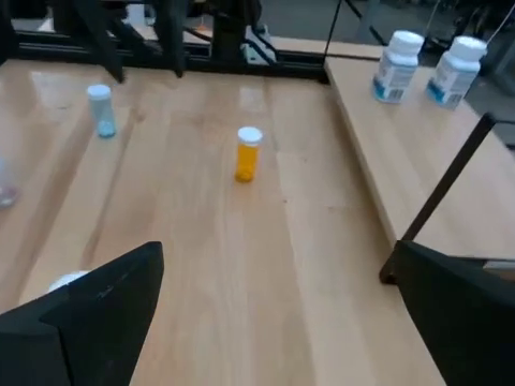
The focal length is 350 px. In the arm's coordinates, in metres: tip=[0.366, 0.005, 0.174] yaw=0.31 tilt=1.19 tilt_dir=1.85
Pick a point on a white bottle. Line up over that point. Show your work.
White bottle: pixel (398, 63)
Spot straight below the gripper: below the picture
Error right in the picture ≈ 0.194 m
Error up in the picture ≈ 0.373 m
Picture right, in the arm's axes = (cos(yaw), sin(yaw)) = (cos(0.31), sin(0.31)) = (0.952, 0.305)
Picture up, in the arm's axes = (-sin(yaw), cos(yaw)) = (-0.305, 0.952)
Move = error right × picture right + error up × picture up = 0.194 × (0.952, 0.305) + 0.373 × (-0.305, 0.952) = (0.071, 0.414) m
Goal = tip + move = (0.366, 0.005) + (0.071, 0.414) = (0.437, 0.419) m
Distance to move = √(0.071² + 0.414²) = 0.420 m
Lined up before the move (within 0.02 m)? 0.420 ≥ 0.02, so no
